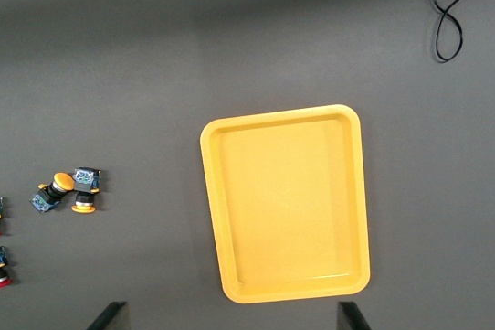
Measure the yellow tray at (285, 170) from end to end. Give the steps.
Physical size ≈ 33.0 cm
Endpoints: (277, 112), (299, 297)
Size in pixels = √((299 - 277)² + (297 - 112)²) = 186 px
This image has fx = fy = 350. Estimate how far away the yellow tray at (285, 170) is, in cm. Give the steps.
Distance = focal length × physical size / size in pixels = 350 × 33.0 / 186 = 62.1 cm
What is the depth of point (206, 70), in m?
0.597
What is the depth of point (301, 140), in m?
0.609
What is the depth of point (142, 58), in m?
0.599
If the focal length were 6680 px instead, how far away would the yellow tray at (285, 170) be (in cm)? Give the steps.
Distance = focal length × physical size / size in pixels = 6680 × 33.0 / 186 = 1185.2 cm
